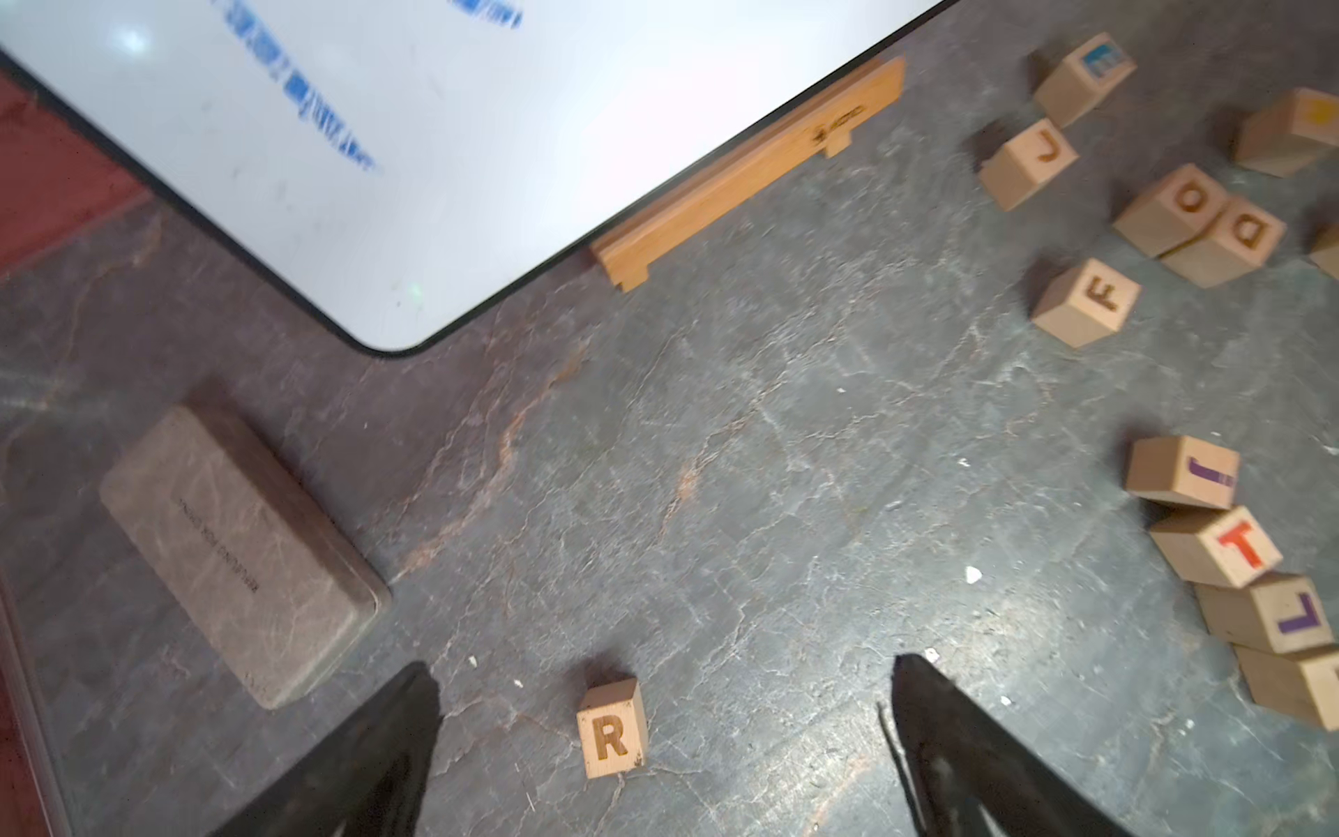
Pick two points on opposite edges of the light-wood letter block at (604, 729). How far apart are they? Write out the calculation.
Physical span ≈ 3.3 cm
Opposite edges: (580, 734), (645, 722)
Span in the image = √((645 − 580)² + (734 − 722)²) = 66 px
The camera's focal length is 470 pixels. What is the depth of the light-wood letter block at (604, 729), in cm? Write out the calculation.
Distance = focal length × physical span ÷ span in the image = 470 × 3.3 ÷ 66 = 23.5 cm
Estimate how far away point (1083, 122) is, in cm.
30.4
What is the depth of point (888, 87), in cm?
25.5
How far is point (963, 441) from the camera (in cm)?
27.8
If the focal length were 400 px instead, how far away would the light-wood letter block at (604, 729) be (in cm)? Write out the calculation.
Distance = focal length × physical span ÷ span in the image = 400 × 3.3 ÷ 66 = 20.0 cm
